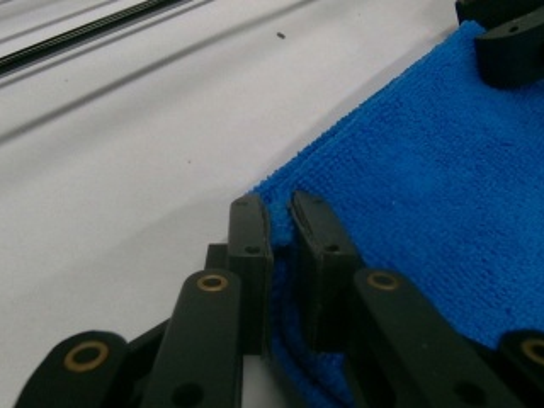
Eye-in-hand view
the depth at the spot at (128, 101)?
4.9 in
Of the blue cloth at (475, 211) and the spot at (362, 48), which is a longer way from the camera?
The spot at (362, 48)
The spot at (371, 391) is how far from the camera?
2.6 in
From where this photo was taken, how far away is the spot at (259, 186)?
4.4 in
